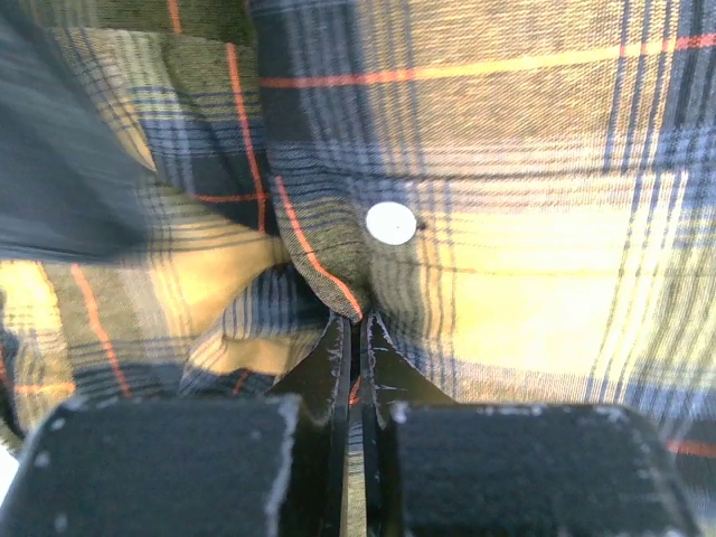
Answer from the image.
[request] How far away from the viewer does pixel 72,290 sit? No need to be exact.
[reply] approx. 16cm
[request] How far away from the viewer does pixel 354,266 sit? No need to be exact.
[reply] approx. 13cm
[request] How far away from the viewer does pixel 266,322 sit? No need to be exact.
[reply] approx. 15cm
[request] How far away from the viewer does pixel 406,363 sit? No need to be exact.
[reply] approx. 10cm
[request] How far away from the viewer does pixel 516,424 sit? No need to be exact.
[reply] approx. 3cm
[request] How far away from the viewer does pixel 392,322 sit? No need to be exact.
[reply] approx. 13cm
